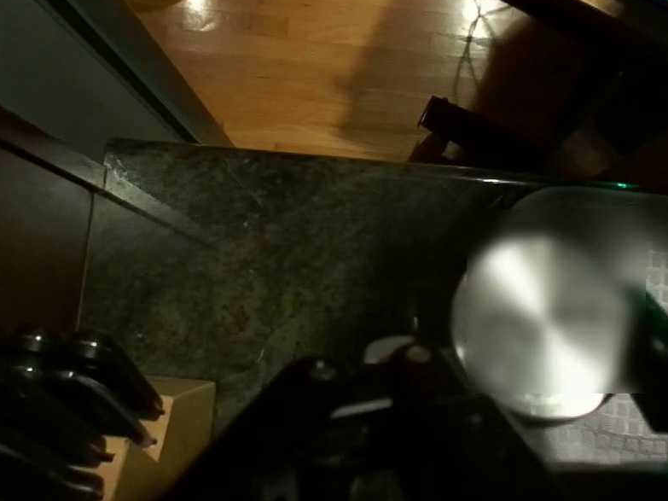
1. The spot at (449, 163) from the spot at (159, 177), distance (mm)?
About 997 millimetres
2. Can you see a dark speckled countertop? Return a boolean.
True
